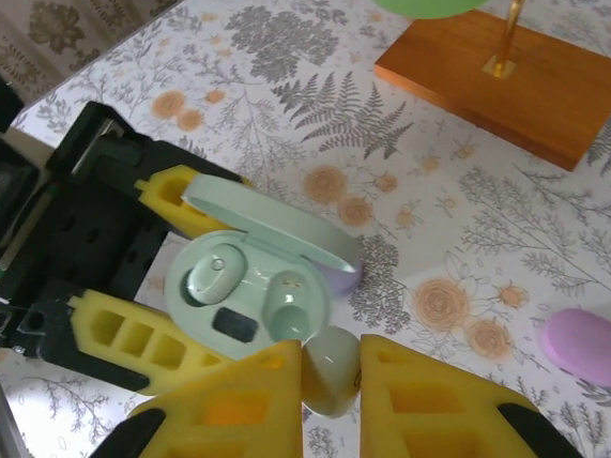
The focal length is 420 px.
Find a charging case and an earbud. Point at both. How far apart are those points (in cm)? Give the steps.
Charging case: pixel (276, 300), depth ≈ 14.4 cm
Earbud: pixel (219, 271), depth ≈ 14.0 cm
Gap across the image ≈ 2.1 cm
Depth gap = 14.4 − 14.0 = 0.4 cm
Distance = √(gap across the image² + depth gap²) = √(2.1² + 0.4²) = 2.1 cm
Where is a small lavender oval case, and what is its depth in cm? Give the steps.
Location: (589, 346)
Edges: (579, 376), (608, 320)
Size in the image = √((608 − 579)² + (376 − 320)²) = 63 px
Physical size ≈ 4.3 cm
Distance from the camera = focal length × physical size / size in the image = 420 × 4.3 / 63 = 28.7 cm
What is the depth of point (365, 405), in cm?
6.5
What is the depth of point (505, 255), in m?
0.334
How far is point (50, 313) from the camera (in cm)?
14.1
